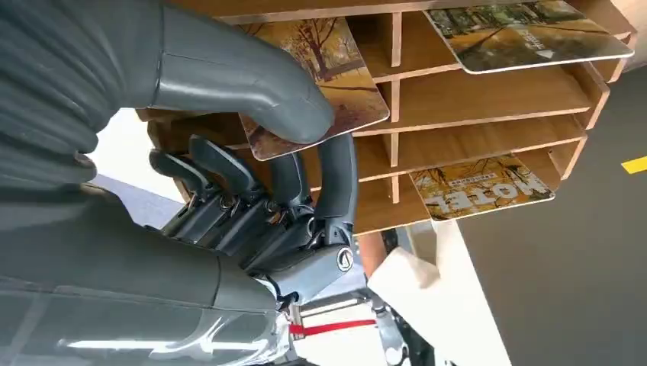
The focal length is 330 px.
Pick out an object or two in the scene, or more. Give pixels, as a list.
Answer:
- tree-printed card [320, 68]

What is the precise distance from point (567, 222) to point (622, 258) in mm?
42

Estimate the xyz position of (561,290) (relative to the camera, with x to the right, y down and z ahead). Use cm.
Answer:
(17.7, 7.8, 24.4)

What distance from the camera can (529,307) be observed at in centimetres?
24.6

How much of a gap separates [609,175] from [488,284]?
5.38 inches

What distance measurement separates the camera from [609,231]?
0.824ft

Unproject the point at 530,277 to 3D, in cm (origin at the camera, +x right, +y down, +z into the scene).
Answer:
(16.3, 7.2, 25.8)

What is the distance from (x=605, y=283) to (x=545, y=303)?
42mm

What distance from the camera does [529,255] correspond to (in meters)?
0.267

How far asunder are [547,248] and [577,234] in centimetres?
2.4

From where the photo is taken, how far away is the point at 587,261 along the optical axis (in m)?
0.247

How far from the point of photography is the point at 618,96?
1.009 ft

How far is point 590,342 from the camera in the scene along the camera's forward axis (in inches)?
8.65

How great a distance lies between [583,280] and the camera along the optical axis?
0.241 metres

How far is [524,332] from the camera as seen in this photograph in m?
0.239
